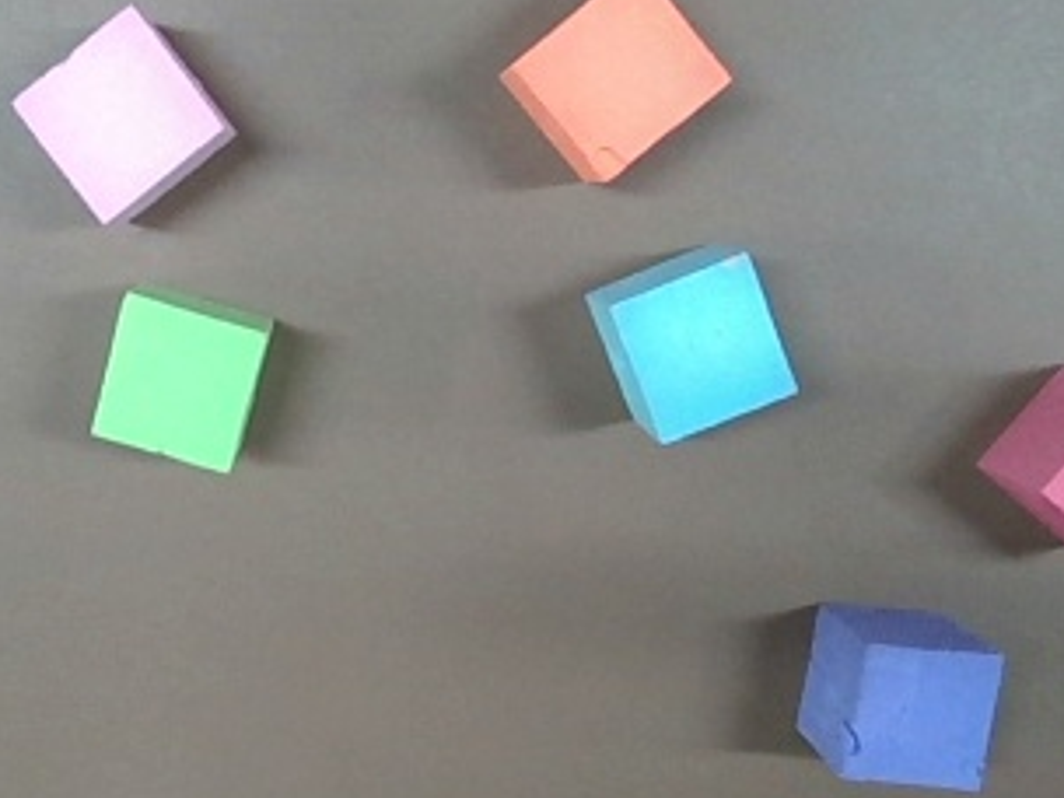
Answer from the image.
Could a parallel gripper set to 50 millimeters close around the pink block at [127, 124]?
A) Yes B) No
B
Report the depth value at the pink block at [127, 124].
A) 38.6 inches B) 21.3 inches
B
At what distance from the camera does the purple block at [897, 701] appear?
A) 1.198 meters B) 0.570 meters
B
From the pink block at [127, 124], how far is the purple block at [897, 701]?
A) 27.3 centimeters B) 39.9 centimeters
B
